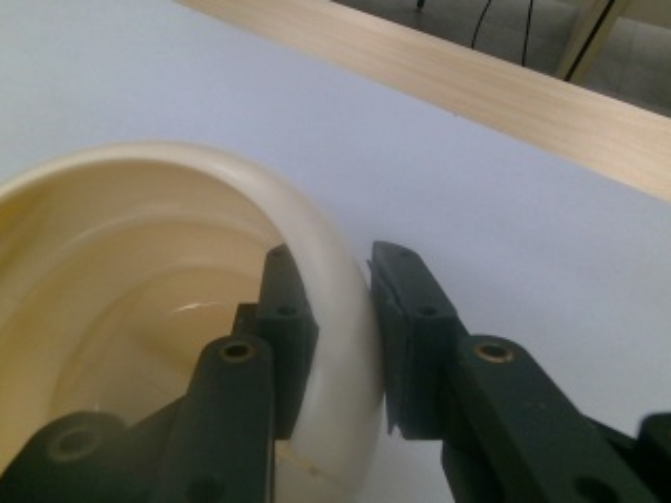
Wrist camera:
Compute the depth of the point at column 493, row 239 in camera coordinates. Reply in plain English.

The camera is 220 millimetres from the point at column 493, row 239.

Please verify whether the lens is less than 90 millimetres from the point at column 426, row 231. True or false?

False

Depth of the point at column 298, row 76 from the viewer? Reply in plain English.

About 280 millimetres from the camera.

